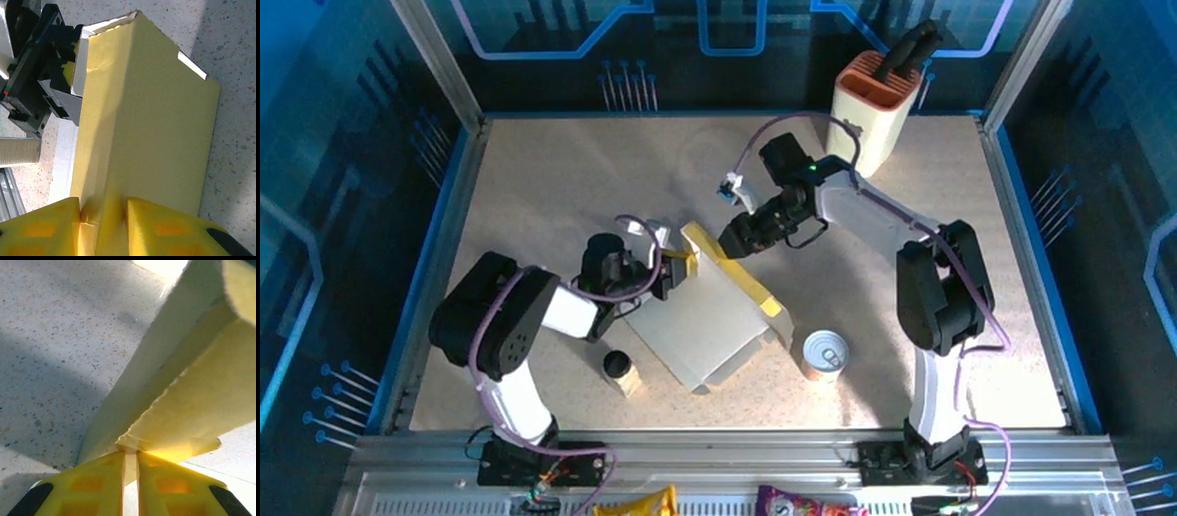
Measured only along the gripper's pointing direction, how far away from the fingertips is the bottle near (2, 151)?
17.6 cm ahead.

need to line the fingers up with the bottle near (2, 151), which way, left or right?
Left, I think.

